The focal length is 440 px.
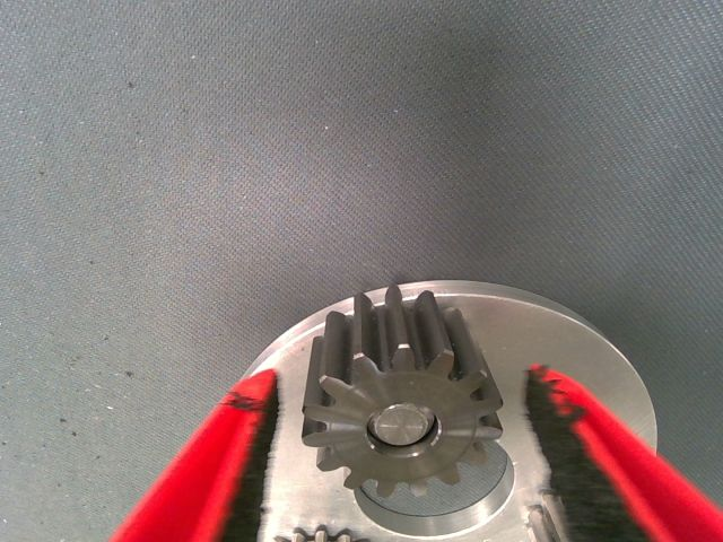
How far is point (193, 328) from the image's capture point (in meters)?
0.12

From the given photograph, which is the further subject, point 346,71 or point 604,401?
point 604,401

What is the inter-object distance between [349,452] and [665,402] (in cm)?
10.1

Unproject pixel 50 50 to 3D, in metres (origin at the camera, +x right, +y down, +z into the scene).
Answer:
(-0.064, -0.043, 0.087)

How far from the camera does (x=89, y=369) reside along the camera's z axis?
120 mm

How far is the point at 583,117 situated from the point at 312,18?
0.207 feet

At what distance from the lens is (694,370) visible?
124 mm

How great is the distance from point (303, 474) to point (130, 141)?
98 mm

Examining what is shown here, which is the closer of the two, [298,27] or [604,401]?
[298,27]

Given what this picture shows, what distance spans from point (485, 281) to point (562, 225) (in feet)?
0.08

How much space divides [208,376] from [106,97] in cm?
7.5

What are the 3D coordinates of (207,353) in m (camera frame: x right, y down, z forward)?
(-0.044, 0.025, 0.119)

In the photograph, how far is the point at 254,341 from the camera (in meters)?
0.12

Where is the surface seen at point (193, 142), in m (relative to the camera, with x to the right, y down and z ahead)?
(-0.039, -0.027, 0.097)

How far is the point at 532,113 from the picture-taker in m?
0.10

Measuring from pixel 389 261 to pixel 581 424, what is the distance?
0.05 metres

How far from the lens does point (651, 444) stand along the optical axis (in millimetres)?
132

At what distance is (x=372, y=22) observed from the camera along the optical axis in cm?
8.8

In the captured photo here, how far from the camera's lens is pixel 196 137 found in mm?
96

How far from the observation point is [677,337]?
4.70 inches
